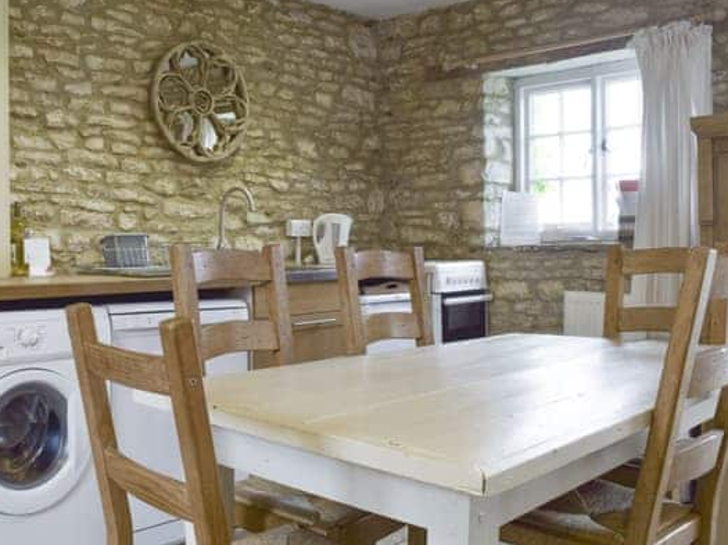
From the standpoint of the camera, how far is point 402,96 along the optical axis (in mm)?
5050

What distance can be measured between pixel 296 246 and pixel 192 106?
1045mm

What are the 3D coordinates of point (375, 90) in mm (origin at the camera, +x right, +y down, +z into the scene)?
(73, -1199, 5152)

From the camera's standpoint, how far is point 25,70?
341 cm

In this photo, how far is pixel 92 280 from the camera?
8.74 feet

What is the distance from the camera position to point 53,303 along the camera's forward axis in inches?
103

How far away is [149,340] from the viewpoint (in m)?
2.78

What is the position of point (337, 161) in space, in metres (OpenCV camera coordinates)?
(-0.17, -0.70, 4.91)

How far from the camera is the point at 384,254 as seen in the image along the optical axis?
2499 mm

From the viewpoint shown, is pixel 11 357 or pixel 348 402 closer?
pixel 348 402

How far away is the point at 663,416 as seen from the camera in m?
1.40

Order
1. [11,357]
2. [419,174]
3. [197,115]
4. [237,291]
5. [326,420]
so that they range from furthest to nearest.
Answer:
[419,174]
[197,115]
[237,291]
[11,357]
[326,420]

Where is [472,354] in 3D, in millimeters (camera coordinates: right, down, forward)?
(296, 224, 2136)

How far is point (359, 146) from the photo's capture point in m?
5.07

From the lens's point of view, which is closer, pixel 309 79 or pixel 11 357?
pixel 11 357

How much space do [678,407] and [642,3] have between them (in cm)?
325

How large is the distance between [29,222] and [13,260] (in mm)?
186

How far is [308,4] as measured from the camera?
15.4 ft

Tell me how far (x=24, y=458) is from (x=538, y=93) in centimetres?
356

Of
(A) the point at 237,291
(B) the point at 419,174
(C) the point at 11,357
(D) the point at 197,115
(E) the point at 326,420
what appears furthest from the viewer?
(B) the point at 419,174

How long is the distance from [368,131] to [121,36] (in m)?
1.83

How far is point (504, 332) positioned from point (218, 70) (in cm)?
221
